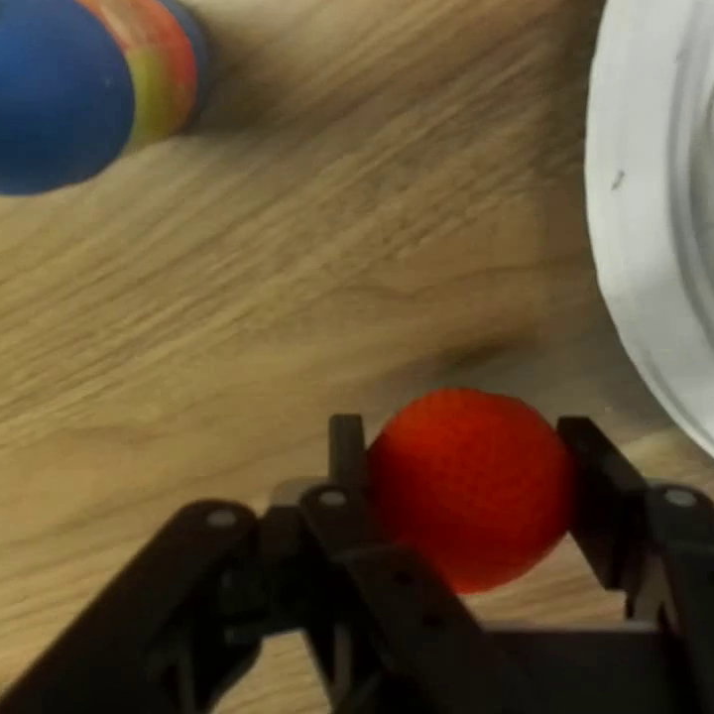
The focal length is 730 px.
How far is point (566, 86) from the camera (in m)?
0.16
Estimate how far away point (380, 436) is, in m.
0.16
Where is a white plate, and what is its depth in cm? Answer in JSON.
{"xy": [708, 266], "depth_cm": 16.3}
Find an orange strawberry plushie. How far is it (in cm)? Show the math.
Location: (470, 467)
Endpoints: (401, 411), (545, 554)
Apparent size = sqrt((545 - 401)^2 + (554 - 411)^2) = 203 px
Physical size: about 4.1 cm
Distance from the camera = focal length * physical size / apparent size = 730 * 4.1 / 203 = 14.7 cm
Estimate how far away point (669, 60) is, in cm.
13.7
